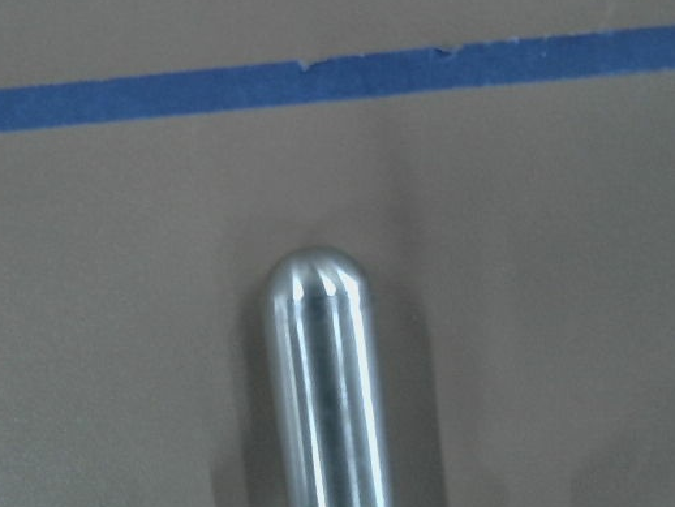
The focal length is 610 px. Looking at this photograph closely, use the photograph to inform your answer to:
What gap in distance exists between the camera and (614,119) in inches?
5.53

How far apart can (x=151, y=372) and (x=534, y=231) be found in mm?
98

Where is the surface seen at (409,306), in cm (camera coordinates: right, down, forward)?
(1.7, 1.3, 14.7)

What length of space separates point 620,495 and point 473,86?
0.356 ft

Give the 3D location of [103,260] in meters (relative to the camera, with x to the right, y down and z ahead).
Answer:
(-0.056, 0.002, 0.143)

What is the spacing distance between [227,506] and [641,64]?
14.5 cm

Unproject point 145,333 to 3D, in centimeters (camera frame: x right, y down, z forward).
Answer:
(-4.7, 1.9, 14.7)

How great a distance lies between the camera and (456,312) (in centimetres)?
14.7

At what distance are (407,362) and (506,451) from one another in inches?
1.34

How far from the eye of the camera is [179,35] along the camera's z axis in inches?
5.31

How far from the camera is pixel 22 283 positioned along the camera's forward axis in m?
0.144

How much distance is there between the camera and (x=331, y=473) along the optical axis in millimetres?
138

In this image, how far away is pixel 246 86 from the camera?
137 millimetres

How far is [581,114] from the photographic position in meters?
0.140

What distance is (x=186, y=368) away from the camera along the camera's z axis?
14.8 centimetres

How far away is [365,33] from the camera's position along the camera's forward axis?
0.136 meters
